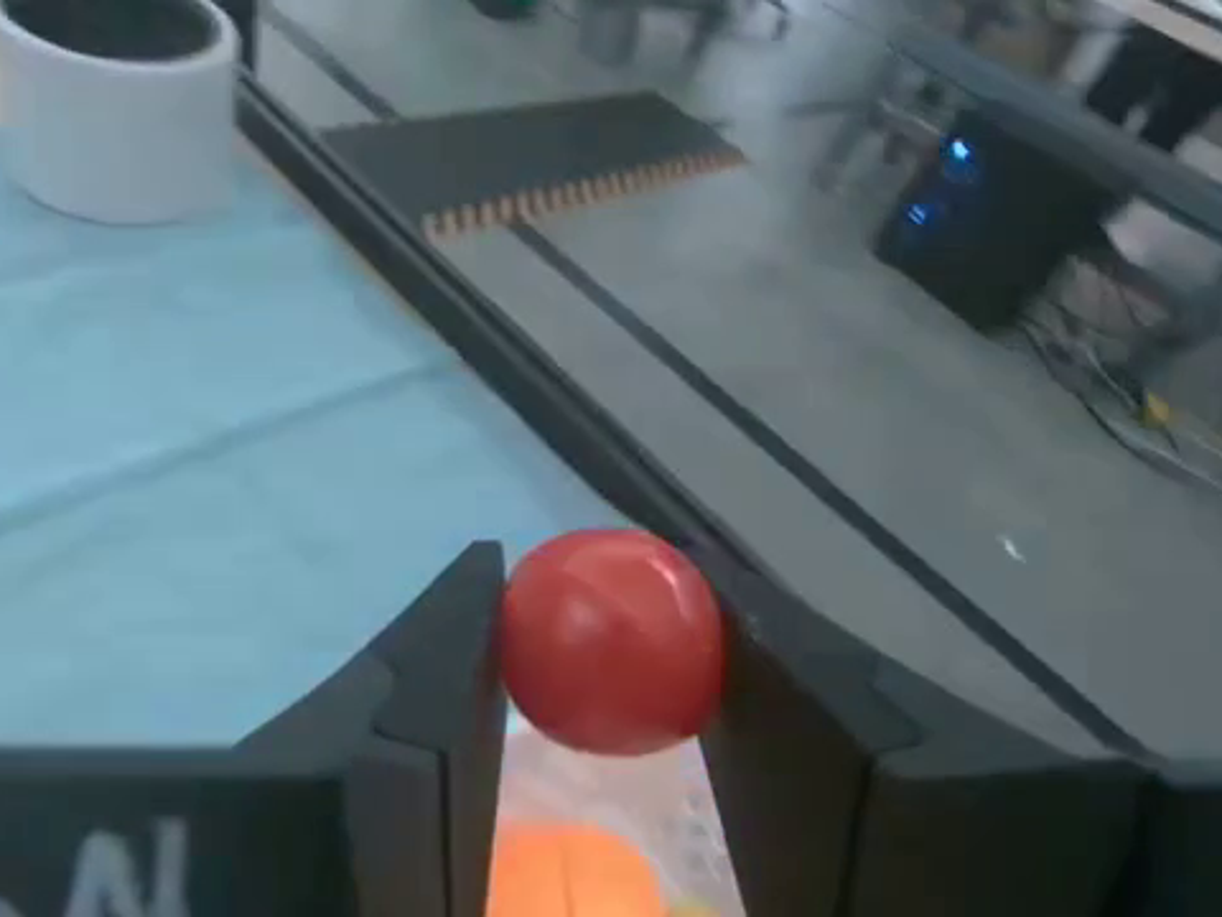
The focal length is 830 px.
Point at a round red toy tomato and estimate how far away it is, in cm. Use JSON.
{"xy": [609, 615], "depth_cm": 8.6}
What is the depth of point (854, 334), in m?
2.245
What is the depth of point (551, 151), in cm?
238.5
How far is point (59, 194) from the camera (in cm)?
35.4
